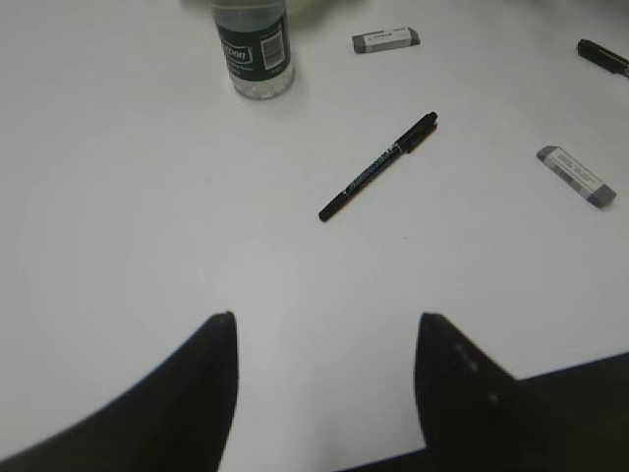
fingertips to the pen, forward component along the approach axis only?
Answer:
28 cm
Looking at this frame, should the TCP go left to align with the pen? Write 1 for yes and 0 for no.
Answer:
0
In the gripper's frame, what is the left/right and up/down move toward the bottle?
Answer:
left 5 cm, then up 6 cm
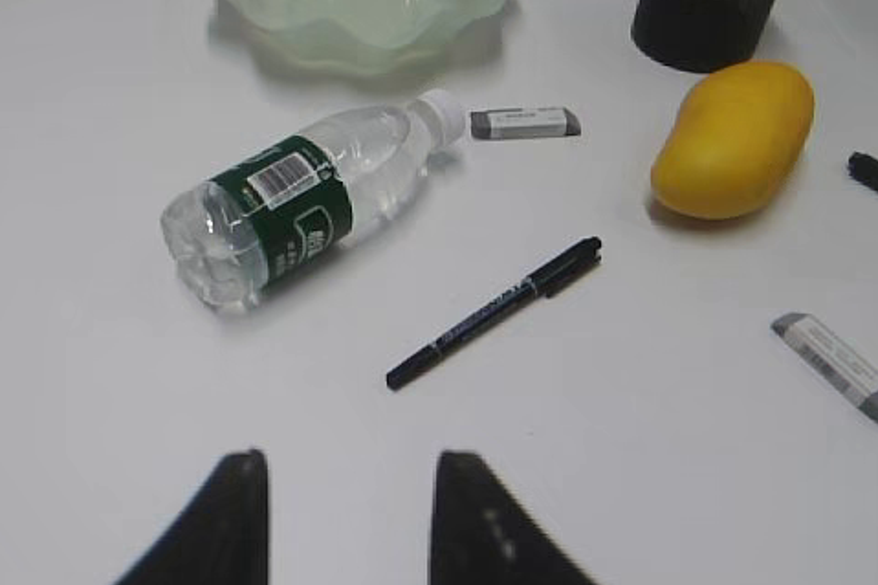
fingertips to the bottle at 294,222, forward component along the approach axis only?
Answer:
30 cm
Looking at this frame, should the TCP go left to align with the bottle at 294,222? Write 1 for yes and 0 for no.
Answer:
1
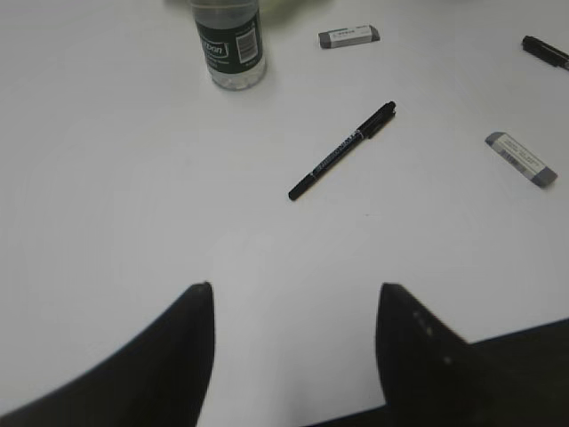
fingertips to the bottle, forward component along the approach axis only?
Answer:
31 cm
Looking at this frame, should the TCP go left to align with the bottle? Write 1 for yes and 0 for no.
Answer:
1
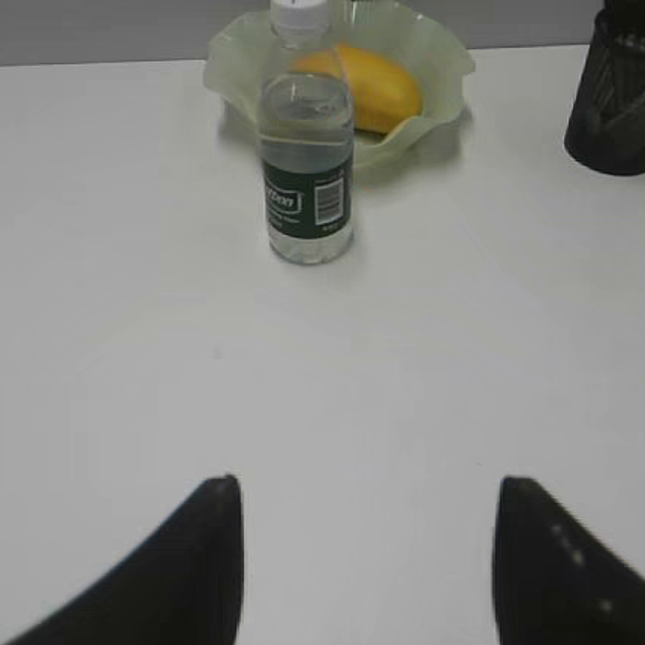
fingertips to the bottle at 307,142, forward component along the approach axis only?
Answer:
35 cm
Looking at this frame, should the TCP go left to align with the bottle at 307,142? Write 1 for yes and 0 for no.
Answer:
1
